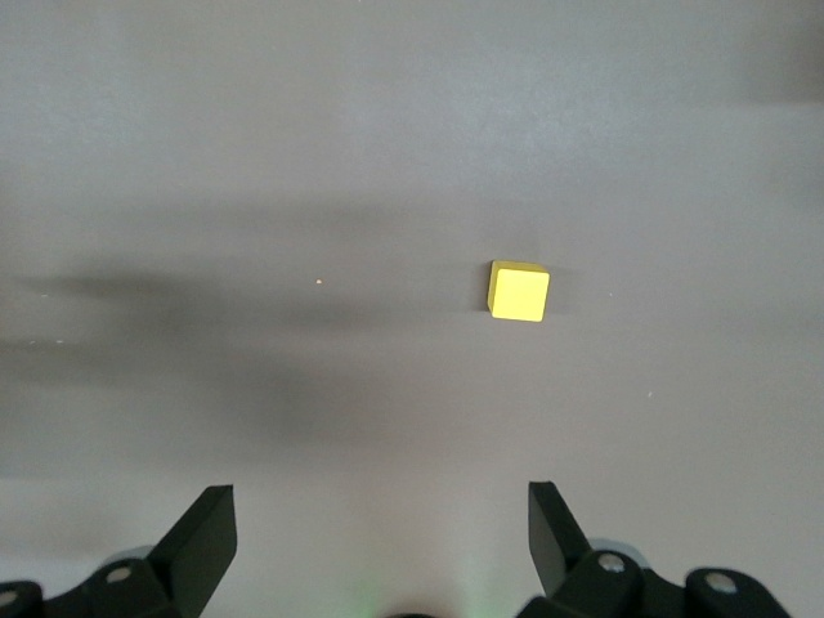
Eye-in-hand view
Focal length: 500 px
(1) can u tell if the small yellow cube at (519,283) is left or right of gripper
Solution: Right.
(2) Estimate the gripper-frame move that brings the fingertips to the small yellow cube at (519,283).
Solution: 11.4 centimetres to the right, 4.9 centimetres up, 32.0 centimetres forward.
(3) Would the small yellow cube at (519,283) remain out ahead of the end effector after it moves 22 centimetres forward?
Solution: Yes.
